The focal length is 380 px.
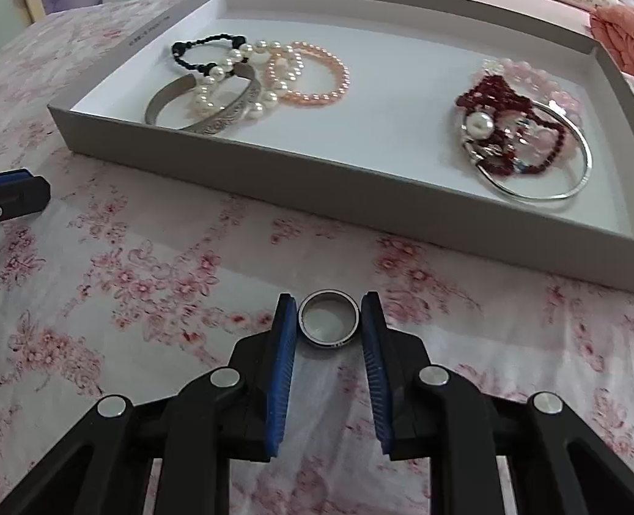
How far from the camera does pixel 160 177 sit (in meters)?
0.172

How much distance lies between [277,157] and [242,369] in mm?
74

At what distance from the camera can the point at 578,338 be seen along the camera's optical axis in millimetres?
119

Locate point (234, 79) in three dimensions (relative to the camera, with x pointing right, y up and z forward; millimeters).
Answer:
(-52, 109, 212)

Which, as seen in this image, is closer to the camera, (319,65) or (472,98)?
(472,98)

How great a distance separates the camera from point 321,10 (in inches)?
10.07

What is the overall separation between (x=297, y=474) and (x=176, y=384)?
0.165 feet

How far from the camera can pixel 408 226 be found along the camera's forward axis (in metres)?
0.138

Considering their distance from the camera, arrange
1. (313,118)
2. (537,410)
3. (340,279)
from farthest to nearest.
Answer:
(313,118), (340,279), (537,410)

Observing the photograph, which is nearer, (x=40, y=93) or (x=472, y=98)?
(x=472, y=98)

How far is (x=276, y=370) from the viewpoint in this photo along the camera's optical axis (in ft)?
0.283

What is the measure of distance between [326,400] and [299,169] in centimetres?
7.9

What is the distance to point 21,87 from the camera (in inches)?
9.82

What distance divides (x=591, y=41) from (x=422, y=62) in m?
0.147

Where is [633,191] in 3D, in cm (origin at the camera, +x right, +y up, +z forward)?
(16.7, 2.9, 14.6)

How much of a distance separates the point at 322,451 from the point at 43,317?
0.415ft

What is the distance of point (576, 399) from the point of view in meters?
0.107

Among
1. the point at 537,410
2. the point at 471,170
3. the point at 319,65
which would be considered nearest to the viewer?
the point at 537,410

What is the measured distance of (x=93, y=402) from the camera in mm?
114

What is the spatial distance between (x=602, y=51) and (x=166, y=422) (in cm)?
33.0

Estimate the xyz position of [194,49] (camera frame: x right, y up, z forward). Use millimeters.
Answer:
(-93, 151, 238)

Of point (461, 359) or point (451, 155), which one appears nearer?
point (461, 359)

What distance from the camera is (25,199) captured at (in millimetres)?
146
